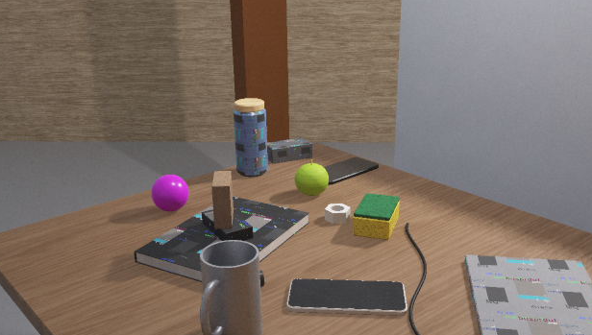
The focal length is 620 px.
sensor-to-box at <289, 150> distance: 53.4 inches
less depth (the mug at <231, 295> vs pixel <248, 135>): the mug at <231, 295>
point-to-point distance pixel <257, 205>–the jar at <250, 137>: 7.8 inches
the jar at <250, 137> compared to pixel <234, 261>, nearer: pixel <234, 261>
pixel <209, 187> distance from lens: 48.4 inches
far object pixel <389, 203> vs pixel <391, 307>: pixel <389, 203>
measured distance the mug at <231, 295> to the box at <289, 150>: 26.6 inches
